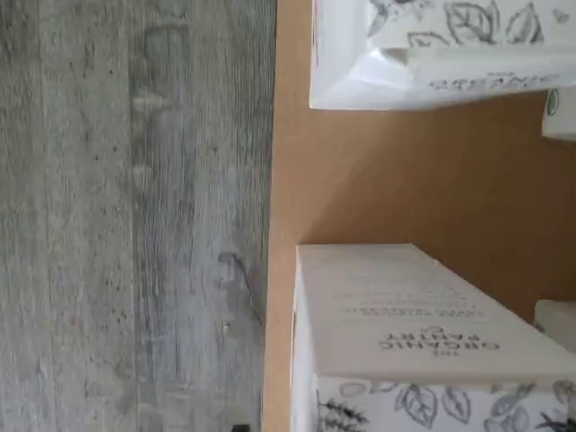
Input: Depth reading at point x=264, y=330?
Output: 15.1 inches
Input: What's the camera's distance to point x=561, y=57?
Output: 4.4 inches
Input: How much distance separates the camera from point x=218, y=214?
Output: 14.5 inches
